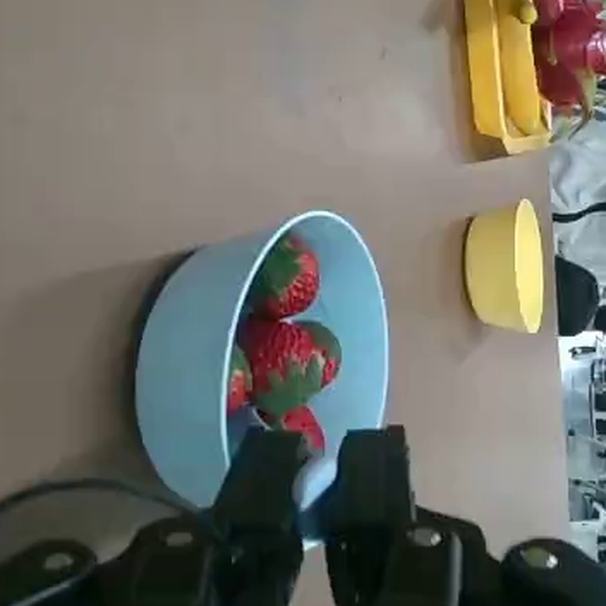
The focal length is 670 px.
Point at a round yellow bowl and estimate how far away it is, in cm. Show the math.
Pixel: (503, 268)
Endpoints: (500, 207), (506, 327)
Span in the image = √((506 - 500)² + (327 - 207)²) = 120 px
Real span ≈ 10.2 cm
Distance from the camera = focal length × real span / span in the image = 670 × 10.2 / 120 = 56.9 cm
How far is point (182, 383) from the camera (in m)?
0.198
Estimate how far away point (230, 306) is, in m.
0.196
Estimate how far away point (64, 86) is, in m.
0.202
